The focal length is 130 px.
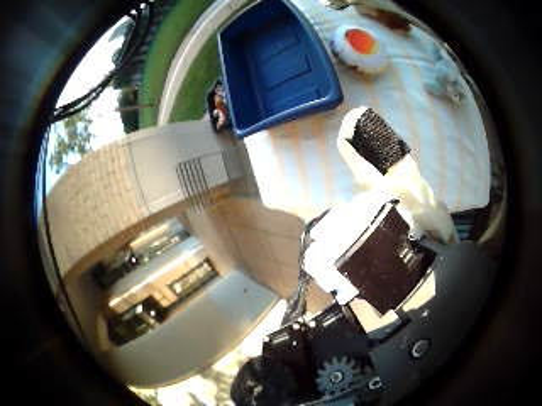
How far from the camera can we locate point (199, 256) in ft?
15.310

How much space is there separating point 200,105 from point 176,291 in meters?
5.987

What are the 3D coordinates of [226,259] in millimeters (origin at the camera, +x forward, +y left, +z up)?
(4126, 1535, -2112)

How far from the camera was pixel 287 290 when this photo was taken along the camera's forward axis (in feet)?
7.716

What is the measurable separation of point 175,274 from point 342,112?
614.1 cm

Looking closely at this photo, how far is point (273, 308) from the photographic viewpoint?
243.9 cm

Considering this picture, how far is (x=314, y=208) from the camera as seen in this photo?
344 mm

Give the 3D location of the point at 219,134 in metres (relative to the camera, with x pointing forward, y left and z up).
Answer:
(1.389, 0.610, 0.785)

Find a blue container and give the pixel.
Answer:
[276,63]

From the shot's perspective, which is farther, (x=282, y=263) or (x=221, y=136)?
(x=282, y=263)

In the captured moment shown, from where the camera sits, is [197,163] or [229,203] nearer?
[197,163]

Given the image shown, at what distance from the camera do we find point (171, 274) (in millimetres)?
3730

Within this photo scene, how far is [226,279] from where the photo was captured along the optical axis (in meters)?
3.682

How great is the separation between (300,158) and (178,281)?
6.125 meters

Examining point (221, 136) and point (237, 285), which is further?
point (237, 285)

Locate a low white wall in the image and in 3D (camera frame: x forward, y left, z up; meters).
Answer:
(160,176), at (0.955, 1.022, 0.212)

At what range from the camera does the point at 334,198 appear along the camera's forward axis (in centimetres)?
29.6

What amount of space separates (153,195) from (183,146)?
57.6cm

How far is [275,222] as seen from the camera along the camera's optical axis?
5.654 feet
